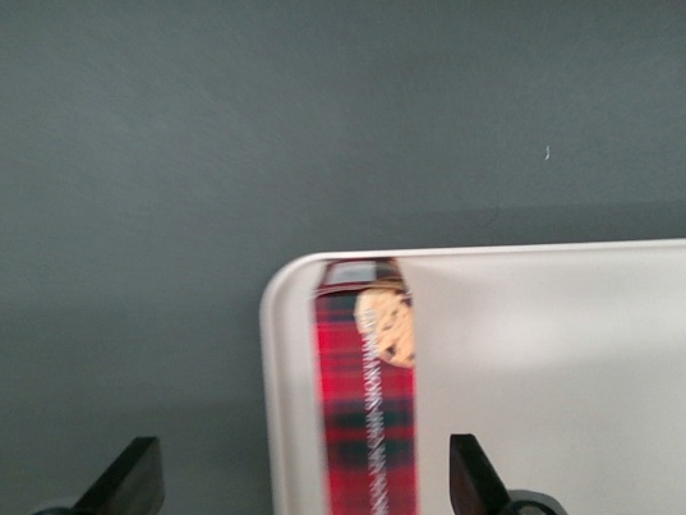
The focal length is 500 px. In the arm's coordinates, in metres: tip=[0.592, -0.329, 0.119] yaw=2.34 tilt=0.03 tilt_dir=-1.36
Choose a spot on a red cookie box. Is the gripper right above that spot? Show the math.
Red cookie box: pixel (367, 440)
Going straight down, the gripper lands at: (309, 402)
Gap right in the picture ≈ 0.022 m
Gap up in the picture ≈ -0.016 m
Picture right, in the arm's axes = (cos(yaw), sin(yaw)) = (cos(2.34), sin(2.34)) = (-0.696, 0.718)
Picture up, in the arm's axes = (-sin(yaw), cos(yaw)) = (-0.718, -0.696)
Move = gap right × picture right + gap up × picture up = 0.022 × (-0.696, 0.718) + (-0.016) × (-0.718, -0.696) = (-0.004, 0.027) m
New position = tip + move = (0.592, -0.329) + (-0.004, 0.027) = (0.588, -0.302) m
Length of the move = √((-0.004)² + 0.027²) = 0.027 m
Lined up (within 0.02 m)? 0.027 ≥ 0.02, so no
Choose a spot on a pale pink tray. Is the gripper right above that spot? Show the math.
Pale pink tray: pixel (565, 350)
Going straight down, the gripper lands at: (309, 402)
Gap right in the picture ≈ 0.131 m
Gap up in the picture ≈ -0.003 m
Picture right, in the arm's axes = (cos(yaw), sin(yaw)) = (cos(2.34), sin(2.34)) = (-0.696, 0.718)
Picture up, in the arm's axes = (-sin(yaw), cos(yaw)) = (-0.718, -0.696)
Move = gap right × picture right + gap up × picture up = 0.131 × (-0.696, 0.718) + (-0.003) × (-0.718, -0.696) = (-0.089, 0.096) m
New position = tip + move = (0.592, -0.329) + (-0.089, 0.096) = (0.503, -0.233) m
Length of the move = √((-0.089)² + 0.096²) = 0.131 m
Lined up (within 0.02 m)? 0.131 ≥ 0.02, so no
